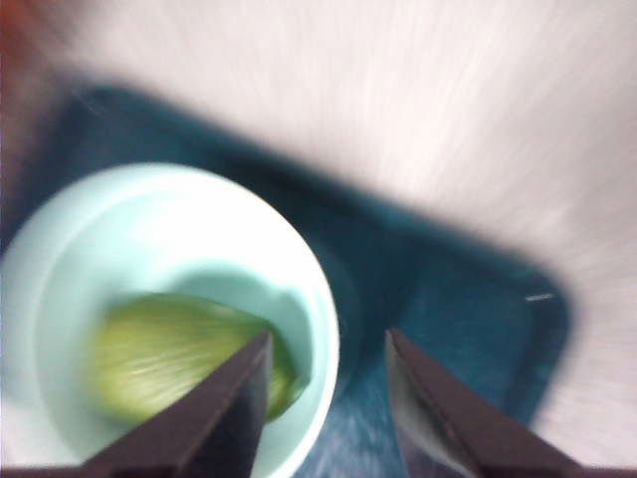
depth at the tray at (448,289) (cm) ... 19
the avocado at (164,353) lateral offset from the gripper axis (cm) ... 6 to the left
end effector approach distance the bowl at (60,259) (cm) ... 5
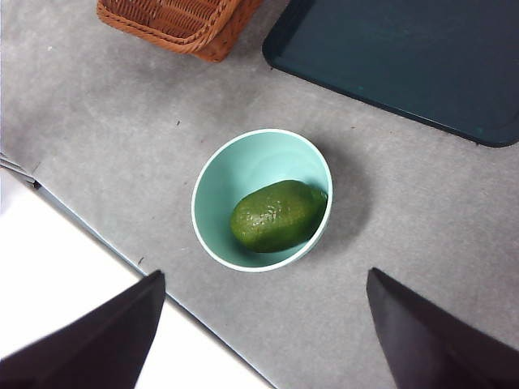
depth at the bowl at (235,174) (cm) ... 34
the bowl at (235,174) lateral offset from the gripper axis (cm) ... 3 to the left
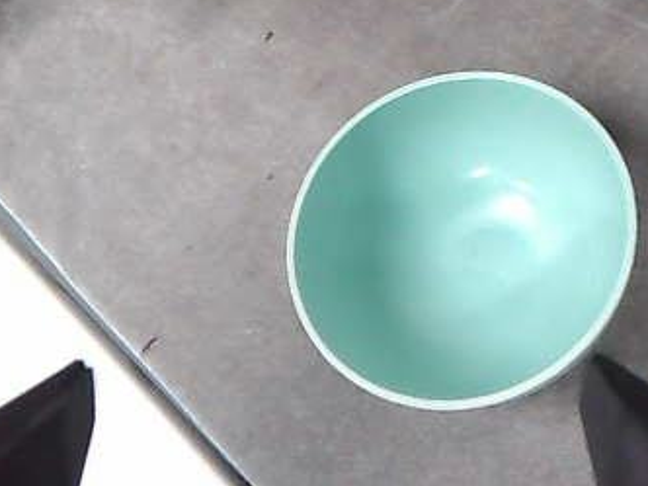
depth at the teal bowl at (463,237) (cm) ... 35
the teal bowl lateral offset from the gripper axis (cm) ... 5 to the right
